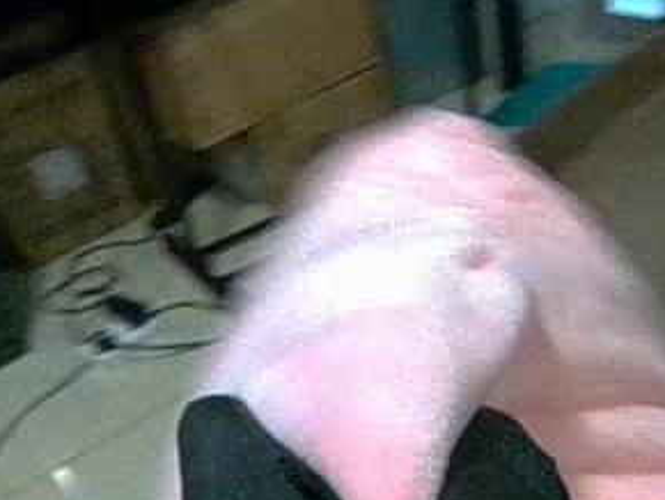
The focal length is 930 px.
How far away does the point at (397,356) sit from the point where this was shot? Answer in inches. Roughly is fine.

Looks like 3in.

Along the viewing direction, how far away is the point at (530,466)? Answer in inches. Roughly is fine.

About 3in from the camera.

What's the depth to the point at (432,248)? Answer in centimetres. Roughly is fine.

The point at (432,248) sits about 10cm away.

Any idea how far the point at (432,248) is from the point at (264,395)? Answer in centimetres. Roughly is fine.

roughly 3cm

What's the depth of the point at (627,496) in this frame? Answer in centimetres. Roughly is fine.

Approximately 12cm.

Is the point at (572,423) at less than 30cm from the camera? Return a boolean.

True

